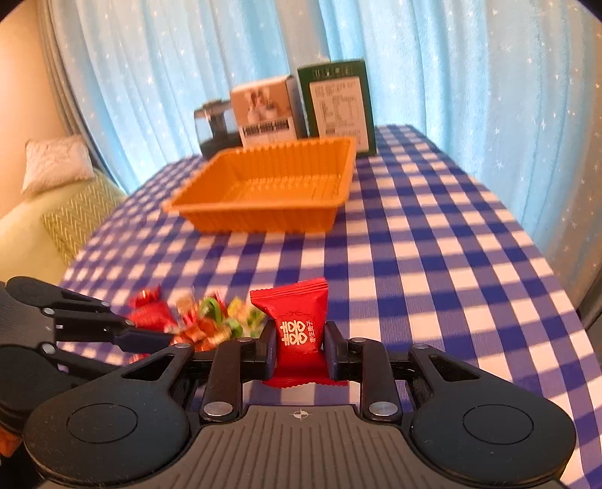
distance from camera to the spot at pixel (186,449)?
Somewhere near 4.3 cm.
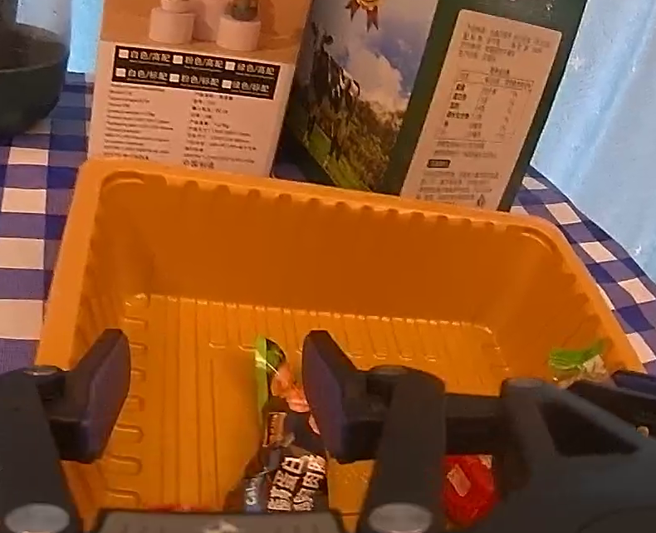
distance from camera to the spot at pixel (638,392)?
Somewhere near 18.9 cm.
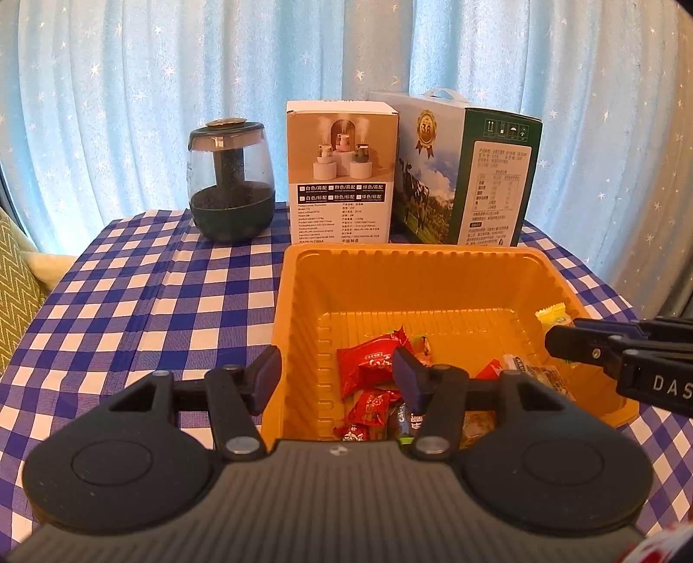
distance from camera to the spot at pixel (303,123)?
Somewhere near 33.7 cm.
